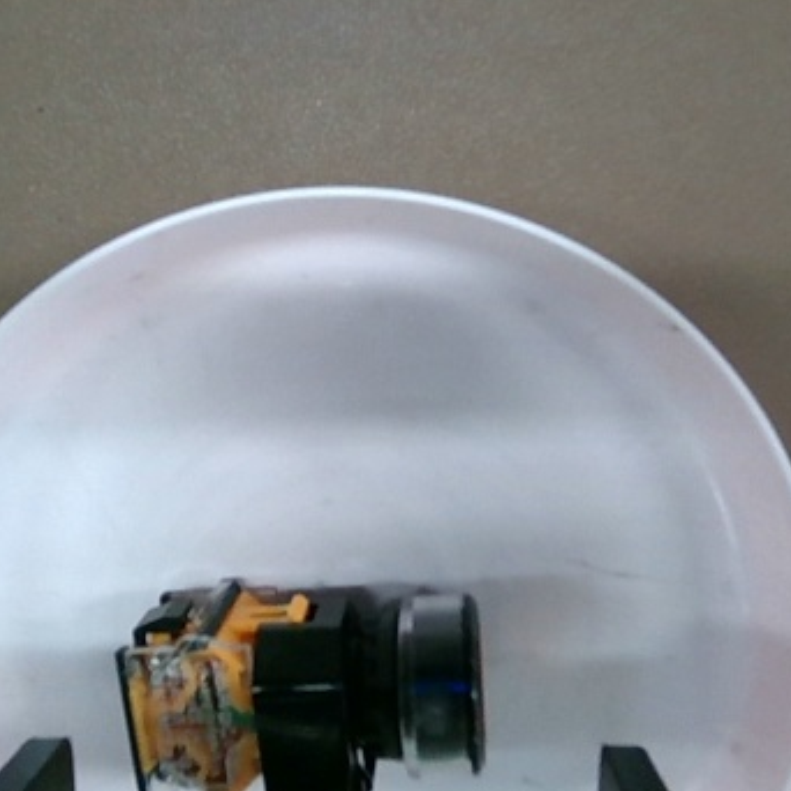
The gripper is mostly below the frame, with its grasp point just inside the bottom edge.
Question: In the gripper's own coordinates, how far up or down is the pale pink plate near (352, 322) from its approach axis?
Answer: Up: 3.2 in.

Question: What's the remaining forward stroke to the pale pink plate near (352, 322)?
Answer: Roughly 0.8 in.

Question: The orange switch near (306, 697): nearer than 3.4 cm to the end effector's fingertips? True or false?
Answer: True

